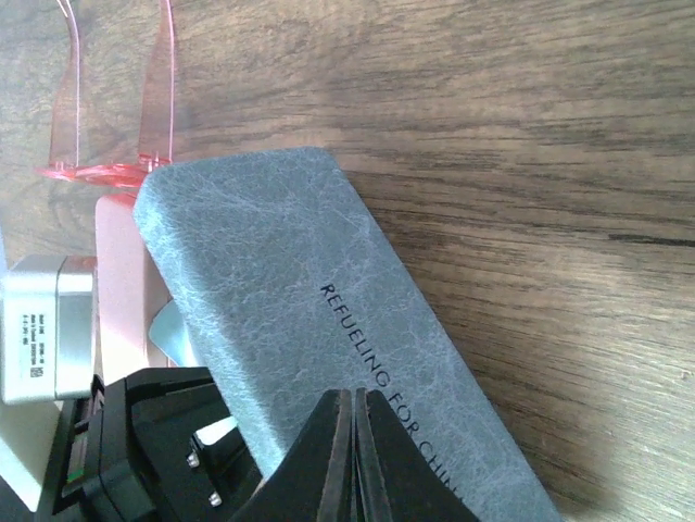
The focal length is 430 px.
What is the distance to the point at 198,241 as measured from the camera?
0.105 metres

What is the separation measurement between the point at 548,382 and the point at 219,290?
108 mm

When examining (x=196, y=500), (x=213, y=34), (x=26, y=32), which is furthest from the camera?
(x=26, y=32)

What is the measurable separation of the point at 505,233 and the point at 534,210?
0.012m

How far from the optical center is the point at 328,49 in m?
0.172

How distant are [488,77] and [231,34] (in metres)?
0.137

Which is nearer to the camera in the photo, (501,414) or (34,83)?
(501,414)

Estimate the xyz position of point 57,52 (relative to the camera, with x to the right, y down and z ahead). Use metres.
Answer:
(-0.241, -0.174, 0.350)

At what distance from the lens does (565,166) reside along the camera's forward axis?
12.4cm

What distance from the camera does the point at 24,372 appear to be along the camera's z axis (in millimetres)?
130

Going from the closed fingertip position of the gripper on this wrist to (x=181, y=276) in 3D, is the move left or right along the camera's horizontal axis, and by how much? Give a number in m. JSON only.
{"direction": "left", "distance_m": 0.041}

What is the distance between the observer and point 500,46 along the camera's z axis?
0.131 metres

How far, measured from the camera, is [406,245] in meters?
0.164

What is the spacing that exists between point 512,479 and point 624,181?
8.9cm

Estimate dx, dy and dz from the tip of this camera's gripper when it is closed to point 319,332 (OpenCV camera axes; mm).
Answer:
(-8, -16, 14)

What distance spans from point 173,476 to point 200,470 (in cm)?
1.1

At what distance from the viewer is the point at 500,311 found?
144 mm

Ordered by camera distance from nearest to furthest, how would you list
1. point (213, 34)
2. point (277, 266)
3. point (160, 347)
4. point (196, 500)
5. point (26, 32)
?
1. point (277, 266)
2. point (196, 500)
3. point (213, 34)
4. point (160, 347)
5. point (26, 32)

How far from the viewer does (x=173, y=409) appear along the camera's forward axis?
0.158 metres

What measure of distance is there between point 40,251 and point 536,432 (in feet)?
1.721

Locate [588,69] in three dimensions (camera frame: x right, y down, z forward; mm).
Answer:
(68, -53, 117)

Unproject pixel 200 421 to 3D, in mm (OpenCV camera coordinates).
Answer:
(-56, 62, 163)

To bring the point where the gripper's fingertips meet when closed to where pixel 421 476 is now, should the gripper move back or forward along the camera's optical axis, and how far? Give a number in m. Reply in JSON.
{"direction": "back", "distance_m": 0.037}

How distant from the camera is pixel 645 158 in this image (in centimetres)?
11.2

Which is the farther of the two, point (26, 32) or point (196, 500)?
point (26, 32)

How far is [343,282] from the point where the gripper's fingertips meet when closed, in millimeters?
39
